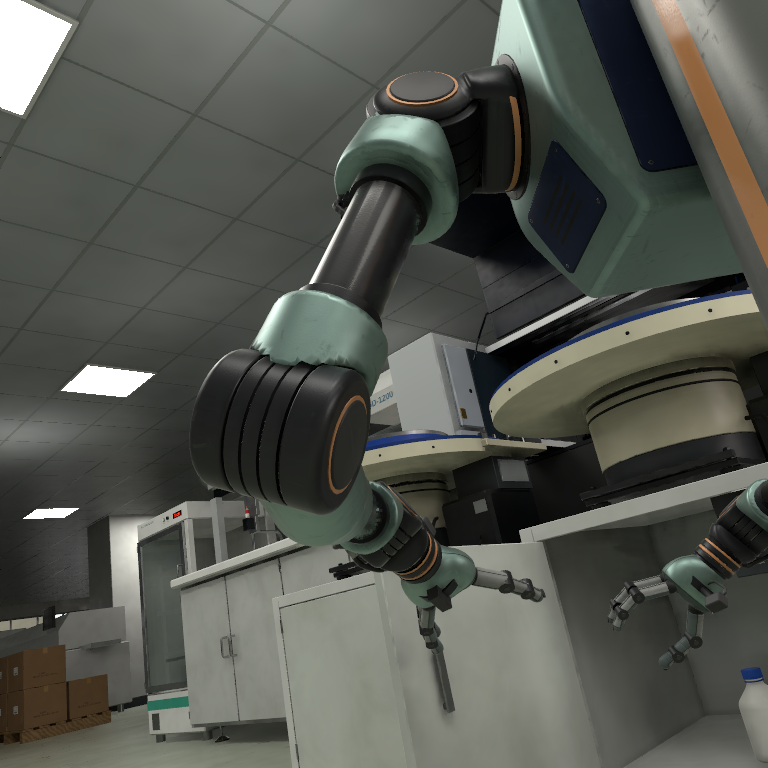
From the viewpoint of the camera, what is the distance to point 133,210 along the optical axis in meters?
3.66

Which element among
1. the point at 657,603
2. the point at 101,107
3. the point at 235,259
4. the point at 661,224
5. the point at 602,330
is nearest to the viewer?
the point at 661,224

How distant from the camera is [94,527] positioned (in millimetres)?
10700

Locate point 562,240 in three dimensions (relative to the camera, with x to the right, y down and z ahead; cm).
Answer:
(15.5, -12.5, 58.0)

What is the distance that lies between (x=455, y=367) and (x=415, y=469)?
0.70 metres

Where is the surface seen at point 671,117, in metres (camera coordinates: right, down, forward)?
(0.208, -0.193, 0.482)

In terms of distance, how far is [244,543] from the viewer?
498.1 centimetres

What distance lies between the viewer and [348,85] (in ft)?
10.18

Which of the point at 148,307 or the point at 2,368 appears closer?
the point at 148,307

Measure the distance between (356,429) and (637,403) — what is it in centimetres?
116.5

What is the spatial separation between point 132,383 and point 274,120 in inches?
130.83

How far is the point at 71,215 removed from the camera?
360.3cm

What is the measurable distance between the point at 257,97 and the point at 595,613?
264.0 cm

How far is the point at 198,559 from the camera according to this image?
511.4 centimetres

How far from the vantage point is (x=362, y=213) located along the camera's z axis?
20.02 inches

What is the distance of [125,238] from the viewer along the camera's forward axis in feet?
12.73

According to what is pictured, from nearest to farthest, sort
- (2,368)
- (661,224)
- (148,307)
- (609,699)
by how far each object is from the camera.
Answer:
(661,224), (609,699), (148,307), (2,368)

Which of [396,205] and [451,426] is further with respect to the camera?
[451,426]

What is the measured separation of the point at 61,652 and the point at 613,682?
739.6 centimetres

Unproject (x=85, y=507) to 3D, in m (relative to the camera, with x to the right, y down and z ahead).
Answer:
(-4.324, 1.789, 9.665)

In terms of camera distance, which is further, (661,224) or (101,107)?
(101,107)

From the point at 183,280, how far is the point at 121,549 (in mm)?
7255

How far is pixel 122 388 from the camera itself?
5.87 meters
